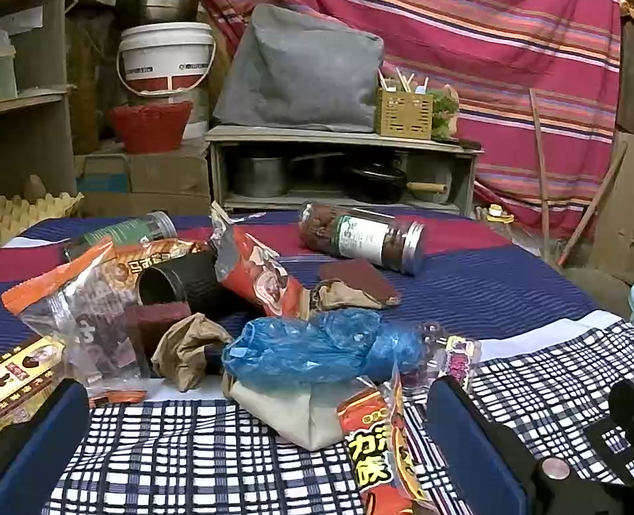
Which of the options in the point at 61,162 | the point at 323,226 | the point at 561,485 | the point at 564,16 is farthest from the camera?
the point at 564,16

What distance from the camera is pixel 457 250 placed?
506 millimetres

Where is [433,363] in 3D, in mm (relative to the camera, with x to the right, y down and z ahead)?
(90, 79, 298)

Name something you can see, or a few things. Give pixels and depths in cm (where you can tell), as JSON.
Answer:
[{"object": "red snack pack", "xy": [263, 276], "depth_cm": 32.0}, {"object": "black cup", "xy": [182, 280], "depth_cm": 31.9}, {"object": "orange wrapper", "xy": [388, 469], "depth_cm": 19.5}, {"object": "jar", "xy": [363, 236], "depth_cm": 44.9}, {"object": "blue bag", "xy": [308, 346], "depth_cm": 24.6}, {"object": "clear bag", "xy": [84, 322]}]

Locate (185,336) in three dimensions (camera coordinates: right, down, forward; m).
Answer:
(-0.083, 0.050, 0.250)

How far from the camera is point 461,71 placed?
1376mm

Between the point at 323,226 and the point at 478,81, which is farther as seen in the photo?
the point at 478,81

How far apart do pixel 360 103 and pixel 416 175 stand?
292 millimetres

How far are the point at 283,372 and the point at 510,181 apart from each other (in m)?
1.611

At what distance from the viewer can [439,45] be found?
132.0cm

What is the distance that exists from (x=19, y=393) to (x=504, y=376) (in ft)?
1.172

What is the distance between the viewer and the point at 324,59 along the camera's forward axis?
1.048 metres

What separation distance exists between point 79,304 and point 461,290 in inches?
14.19

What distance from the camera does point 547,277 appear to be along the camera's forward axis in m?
0.446

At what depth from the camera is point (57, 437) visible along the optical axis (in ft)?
0.248

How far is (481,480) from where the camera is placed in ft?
0.251

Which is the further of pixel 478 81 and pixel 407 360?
pixel 478 81

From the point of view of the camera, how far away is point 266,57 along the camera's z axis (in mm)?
1063
